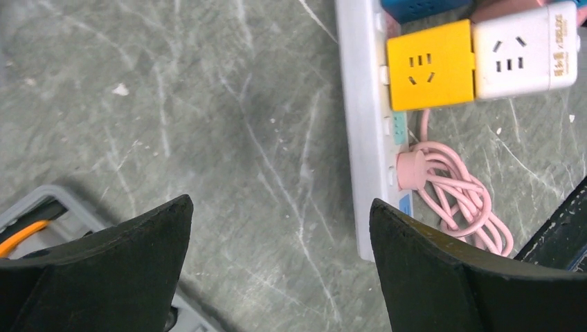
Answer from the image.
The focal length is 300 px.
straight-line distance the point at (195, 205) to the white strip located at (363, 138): 16.4 centimetres
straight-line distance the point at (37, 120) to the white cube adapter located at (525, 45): 38.2 centimetres
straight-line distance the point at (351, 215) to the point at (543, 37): 20.9 centimetres
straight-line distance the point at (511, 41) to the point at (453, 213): 18.3 centimetres
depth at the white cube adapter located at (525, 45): 20.6 centimetres
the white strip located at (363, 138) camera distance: 24.4 centimetres
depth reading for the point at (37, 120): 24.8 centimetres
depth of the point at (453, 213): 32.6 centimetres
